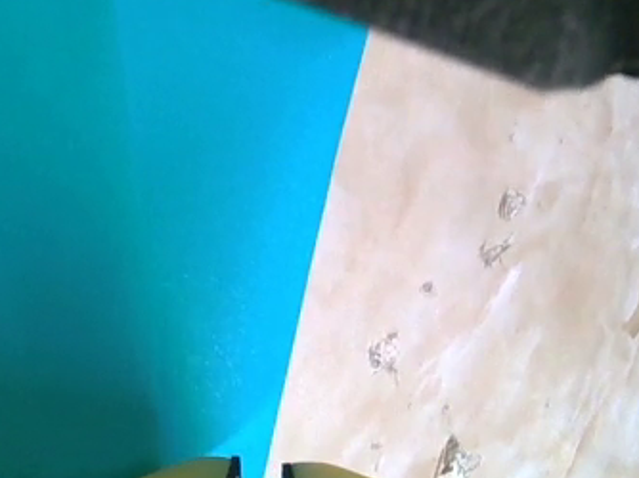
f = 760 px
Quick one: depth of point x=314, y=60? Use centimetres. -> About 10.5cm
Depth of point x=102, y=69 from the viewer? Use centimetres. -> About 8.3cm
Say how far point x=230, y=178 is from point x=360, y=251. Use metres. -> About 0.034m
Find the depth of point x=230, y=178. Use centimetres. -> About 9.9cm
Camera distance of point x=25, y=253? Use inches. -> About 3.2in
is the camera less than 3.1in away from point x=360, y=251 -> No
